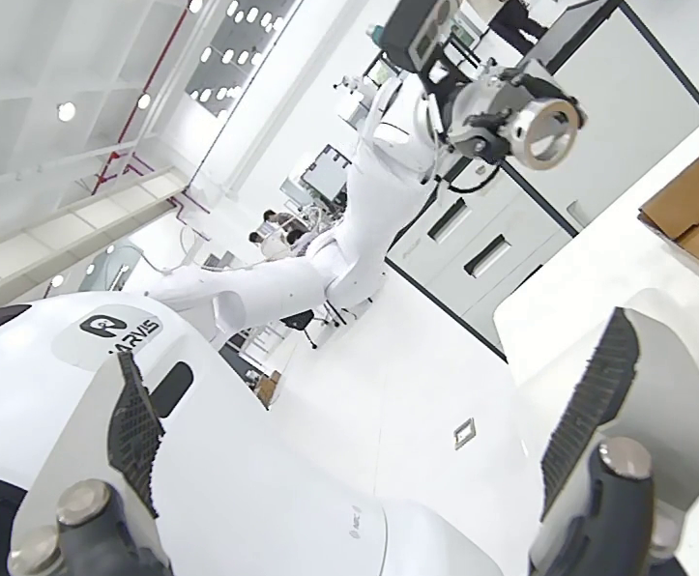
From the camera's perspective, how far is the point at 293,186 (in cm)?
578.9

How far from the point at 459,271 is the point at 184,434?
2.821ft

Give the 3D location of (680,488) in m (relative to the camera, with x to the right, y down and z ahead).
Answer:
(0.056, 0.034, 0.072)

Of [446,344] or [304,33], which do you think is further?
[304,33]

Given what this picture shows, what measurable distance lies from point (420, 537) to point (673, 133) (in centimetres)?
99.9

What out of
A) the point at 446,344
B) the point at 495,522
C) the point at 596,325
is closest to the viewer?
the point at 596,325

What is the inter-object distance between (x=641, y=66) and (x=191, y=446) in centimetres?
108.0

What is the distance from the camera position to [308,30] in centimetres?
574.2

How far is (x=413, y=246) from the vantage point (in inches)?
44.16

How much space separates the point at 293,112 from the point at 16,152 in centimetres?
306.6

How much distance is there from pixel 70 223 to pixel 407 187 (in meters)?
6.333

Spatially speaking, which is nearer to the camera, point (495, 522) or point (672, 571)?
point (672, 571)

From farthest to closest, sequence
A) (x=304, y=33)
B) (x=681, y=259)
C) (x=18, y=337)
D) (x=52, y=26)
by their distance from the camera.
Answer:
(x=304, y=33) → (x=52, y=26) → (x=681, y=259) → (x=18, y=337)

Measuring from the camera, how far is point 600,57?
3.049 ft

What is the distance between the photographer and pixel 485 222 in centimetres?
107.4

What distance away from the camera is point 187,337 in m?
0.455

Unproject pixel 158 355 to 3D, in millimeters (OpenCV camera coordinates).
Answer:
(-170, 60, 408)

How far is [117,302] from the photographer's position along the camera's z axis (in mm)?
448

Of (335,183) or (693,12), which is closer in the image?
(693,12)

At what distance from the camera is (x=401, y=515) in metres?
0.492

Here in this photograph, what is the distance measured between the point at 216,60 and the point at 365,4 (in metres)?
1.919

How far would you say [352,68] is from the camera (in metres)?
5.771

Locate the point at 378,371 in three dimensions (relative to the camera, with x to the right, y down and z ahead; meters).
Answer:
(0.161, 0.645, 3.445)
